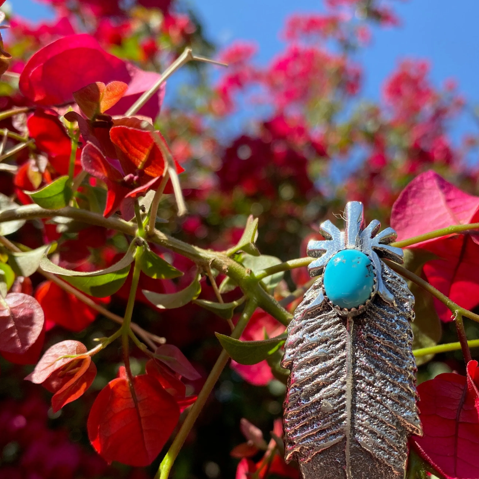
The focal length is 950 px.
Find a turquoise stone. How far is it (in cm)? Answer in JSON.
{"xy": [349, 279], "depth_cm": 17.5}
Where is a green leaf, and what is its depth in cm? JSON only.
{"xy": [91, 273], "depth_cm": 19.2}
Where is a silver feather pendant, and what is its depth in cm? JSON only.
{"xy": [351, 383], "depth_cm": 17.6}
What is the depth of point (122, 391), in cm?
20.8
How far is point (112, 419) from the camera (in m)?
0.206
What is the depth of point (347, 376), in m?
0.176
